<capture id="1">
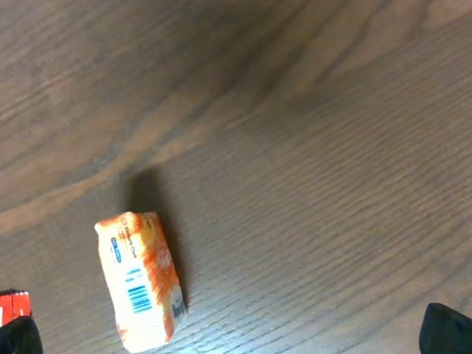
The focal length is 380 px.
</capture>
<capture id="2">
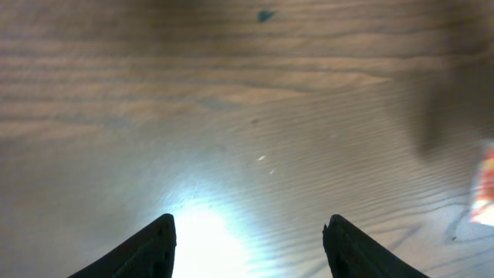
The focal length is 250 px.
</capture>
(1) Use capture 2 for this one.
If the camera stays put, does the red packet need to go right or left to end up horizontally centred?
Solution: left
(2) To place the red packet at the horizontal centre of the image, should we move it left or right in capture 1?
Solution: right
